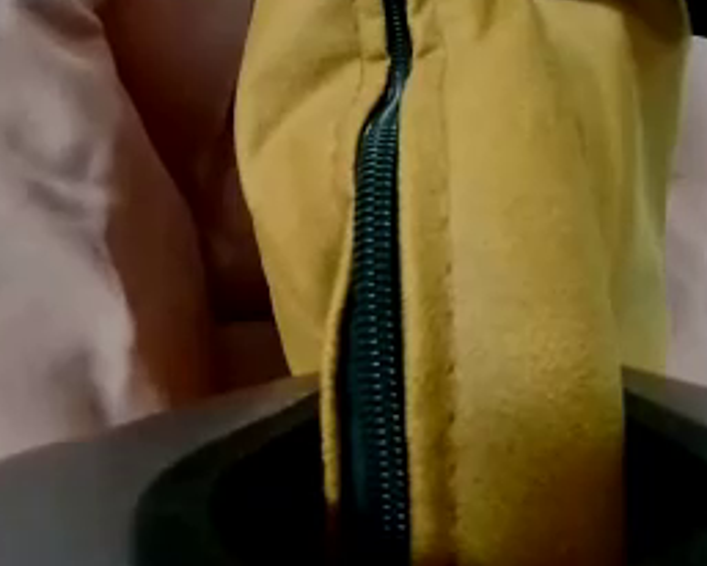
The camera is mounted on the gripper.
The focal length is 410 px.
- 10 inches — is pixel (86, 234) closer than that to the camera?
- yes
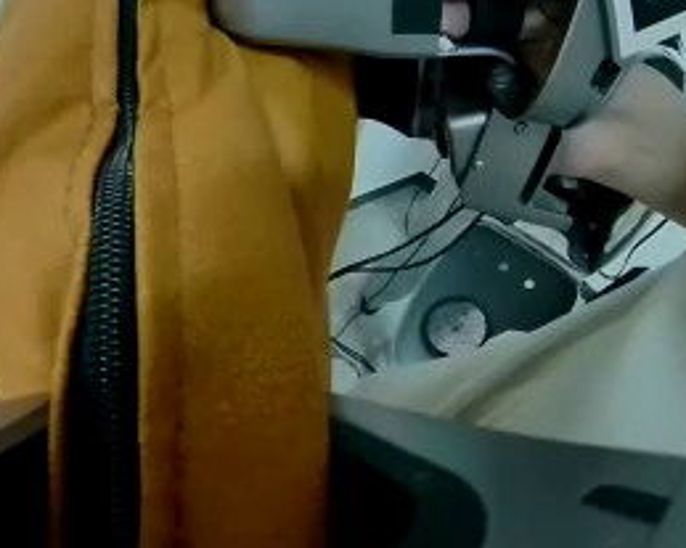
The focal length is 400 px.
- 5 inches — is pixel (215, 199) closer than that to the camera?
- yes
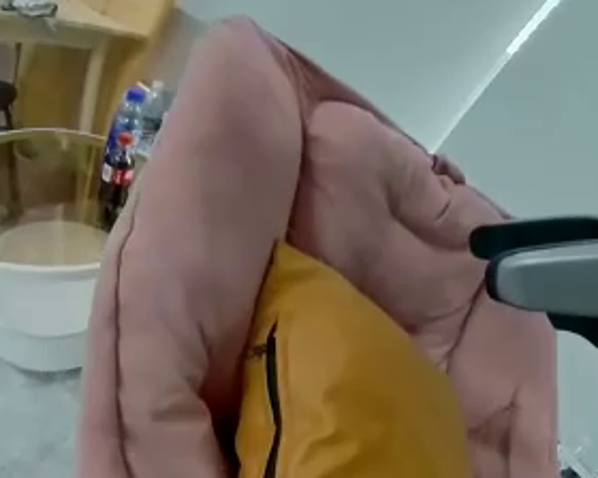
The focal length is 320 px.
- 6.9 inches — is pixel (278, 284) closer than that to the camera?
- no
